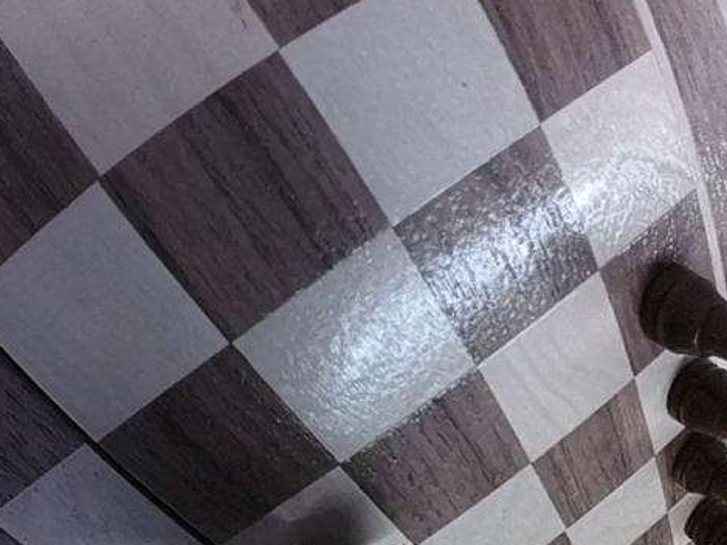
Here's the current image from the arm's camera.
**Question:** Is pixel (123, 276) in front of pixel (485, 341), as seen from the camera?
**Answer:** yes

**Question:** What's the camera's distance to pixel (183, 335)?
**Answer:** around 8 cm

**Question:** Verify: pixel (698, 426) has smaller depth from the camera than pixel (58, 407).
**Answer:** no

**Question:** Quick one: pixel (506, 163) or pixel (670, 493), which is farther out from the camera?
**Answer:** pixel (670, 493)

**Question:** Using depth, how far is pixel (123, 276) from pixel (485, 341)?
**Answer:** around 6 cm

